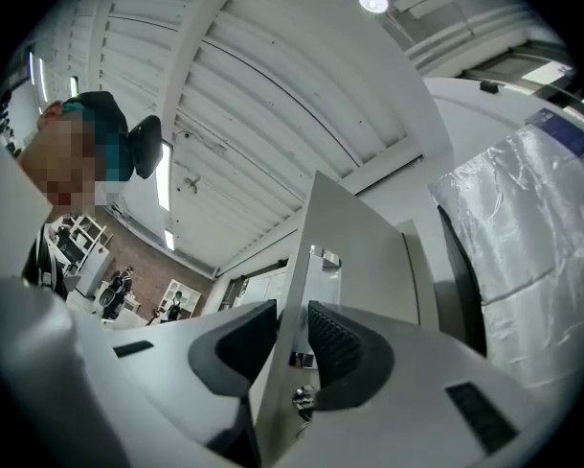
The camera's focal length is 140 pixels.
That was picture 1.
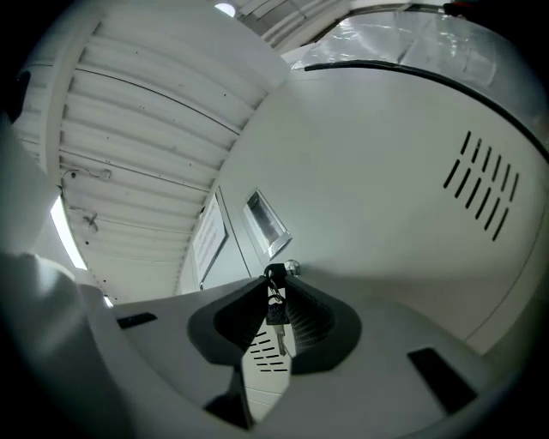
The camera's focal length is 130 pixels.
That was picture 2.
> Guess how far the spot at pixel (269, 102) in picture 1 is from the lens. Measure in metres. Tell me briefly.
About 0.91 m.
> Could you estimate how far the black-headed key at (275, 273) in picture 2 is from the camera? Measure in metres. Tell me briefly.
Around 0.11 m.
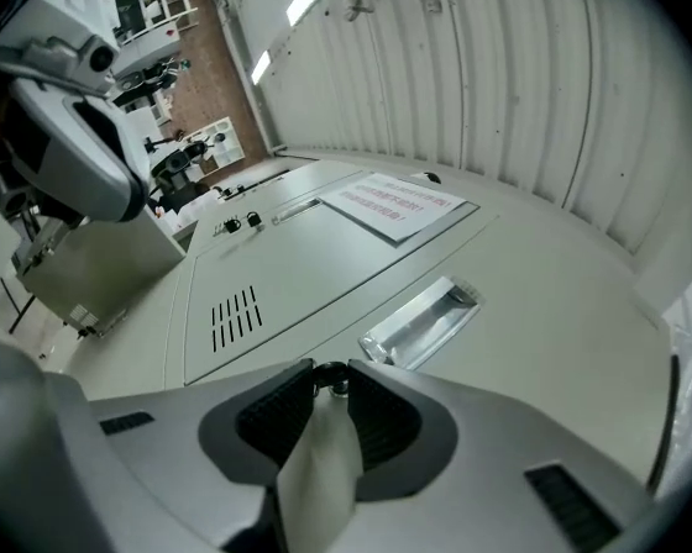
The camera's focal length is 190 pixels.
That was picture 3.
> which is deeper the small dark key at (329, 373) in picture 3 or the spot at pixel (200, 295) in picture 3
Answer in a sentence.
The spot at pixel (200, 295) in picture 3 sits farther back.
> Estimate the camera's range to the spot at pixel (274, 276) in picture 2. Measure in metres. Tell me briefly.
About 0.11 m from the camera.
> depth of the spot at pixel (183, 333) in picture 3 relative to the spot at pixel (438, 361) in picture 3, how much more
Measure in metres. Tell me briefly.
0.06 m farther.
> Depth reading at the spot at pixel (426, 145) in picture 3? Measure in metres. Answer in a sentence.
That's 1.25 m.
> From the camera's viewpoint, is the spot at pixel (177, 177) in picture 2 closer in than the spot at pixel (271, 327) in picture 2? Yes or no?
no
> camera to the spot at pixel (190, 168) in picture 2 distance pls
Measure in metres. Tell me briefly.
Roughly 1.15 m.
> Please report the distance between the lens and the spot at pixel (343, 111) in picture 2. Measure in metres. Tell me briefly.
Close to 0.12 m.
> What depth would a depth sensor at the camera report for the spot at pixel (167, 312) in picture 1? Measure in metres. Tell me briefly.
About 2.91 m from the camera.
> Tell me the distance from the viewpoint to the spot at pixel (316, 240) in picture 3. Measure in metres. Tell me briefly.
About 0.25 m from the camera.
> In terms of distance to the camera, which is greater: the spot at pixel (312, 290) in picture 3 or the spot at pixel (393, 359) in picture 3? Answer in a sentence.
The spot at pixel (312, 290) in picture 3 sits farther back.
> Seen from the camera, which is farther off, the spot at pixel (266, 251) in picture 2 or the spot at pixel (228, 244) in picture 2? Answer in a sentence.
The spot at pixel (228, 244) in picture 2 is more distant.
